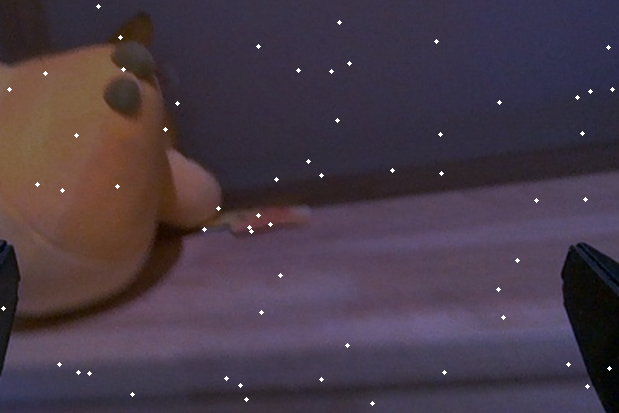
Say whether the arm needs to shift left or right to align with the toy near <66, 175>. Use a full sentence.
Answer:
In the photo, the toy near <66, 175> is found to the left of the gripper.
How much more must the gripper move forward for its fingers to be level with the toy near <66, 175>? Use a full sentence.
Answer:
Along where the gripper points, the separation between its tips and the toy near <66, 175> is 152 mm.
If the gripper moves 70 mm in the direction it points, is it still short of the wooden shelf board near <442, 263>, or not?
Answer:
Yes.
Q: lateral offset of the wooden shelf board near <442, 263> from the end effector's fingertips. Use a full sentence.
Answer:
Seen from the wrist camera, the wooden shelf board near <442, 263> is offset from the fingertips by 87 mm right.
